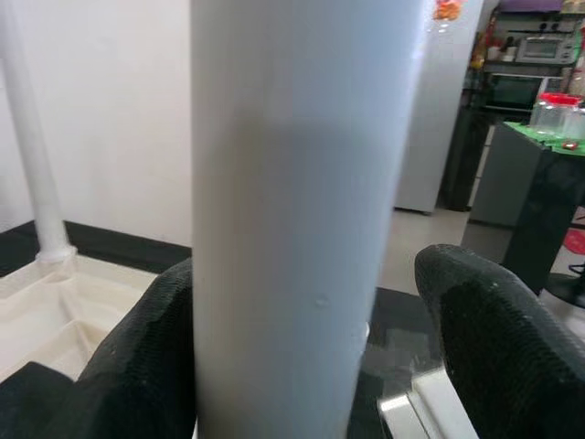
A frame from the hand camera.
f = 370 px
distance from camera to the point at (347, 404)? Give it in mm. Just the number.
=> 69
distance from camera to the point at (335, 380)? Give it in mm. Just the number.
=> 63
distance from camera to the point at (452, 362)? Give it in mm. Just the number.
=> 78
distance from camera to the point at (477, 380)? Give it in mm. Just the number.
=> 69
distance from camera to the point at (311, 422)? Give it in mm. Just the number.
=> 64
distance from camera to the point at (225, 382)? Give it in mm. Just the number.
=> 62
